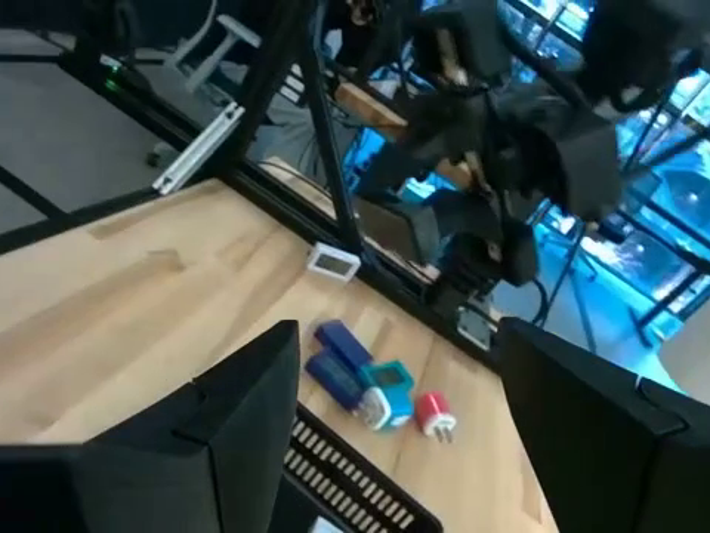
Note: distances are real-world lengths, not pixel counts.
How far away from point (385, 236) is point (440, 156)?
5.8 cm

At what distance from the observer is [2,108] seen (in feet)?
6.735

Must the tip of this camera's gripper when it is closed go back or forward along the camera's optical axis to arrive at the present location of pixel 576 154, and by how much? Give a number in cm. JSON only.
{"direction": "forward", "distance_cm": 14.6}

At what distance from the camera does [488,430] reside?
556mm

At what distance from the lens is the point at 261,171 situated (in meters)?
0.716

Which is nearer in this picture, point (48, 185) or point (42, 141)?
point (48, 185)

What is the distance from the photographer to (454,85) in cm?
28.0

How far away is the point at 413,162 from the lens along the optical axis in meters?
0.285

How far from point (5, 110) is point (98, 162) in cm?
42.6

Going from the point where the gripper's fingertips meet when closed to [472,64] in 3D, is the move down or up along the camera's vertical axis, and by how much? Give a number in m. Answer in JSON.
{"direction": "up", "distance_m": 0.130}

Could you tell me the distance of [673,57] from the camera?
0.877 ft

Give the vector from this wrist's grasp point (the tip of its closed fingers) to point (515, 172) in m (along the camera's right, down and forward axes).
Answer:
(0.088, -0.077, 0.189)

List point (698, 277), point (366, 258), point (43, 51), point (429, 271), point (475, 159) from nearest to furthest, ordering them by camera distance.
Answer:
1. point (475, 159)
2. point (366, 258)
3. point (429, 271)
4. point (43, 51)
5. point (698, 277)

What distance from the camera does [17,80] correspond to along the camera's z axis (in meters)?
2.290

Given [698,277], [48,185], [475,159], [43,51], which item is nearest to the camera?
[475,159]

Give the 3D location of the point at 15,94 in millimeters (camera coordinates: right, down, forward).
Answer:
(-1547, -787, 2195)

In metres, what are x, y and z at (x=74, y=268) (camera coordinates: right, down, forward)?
(-0.245, 0.002, 0.423)

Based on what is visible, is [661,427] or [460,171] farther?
[460,171]

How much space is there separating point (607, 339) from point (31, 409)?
3.920 m

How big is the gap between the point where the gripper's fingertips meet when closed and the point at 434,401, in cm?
40.9

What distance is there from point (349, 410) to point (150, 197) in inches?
13.18

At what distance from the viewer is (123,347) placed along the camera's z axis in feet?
1.271

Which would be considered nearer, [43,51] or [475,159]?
[475,159]

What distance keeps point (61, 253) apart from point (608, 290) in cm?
477.7

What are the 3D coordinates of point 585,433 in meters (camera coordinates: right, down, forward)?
(0.035, 0.025, 0.072)

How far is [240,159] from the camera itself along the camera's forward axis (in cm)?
67.4

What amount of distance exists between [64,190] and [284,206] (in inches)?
61.75
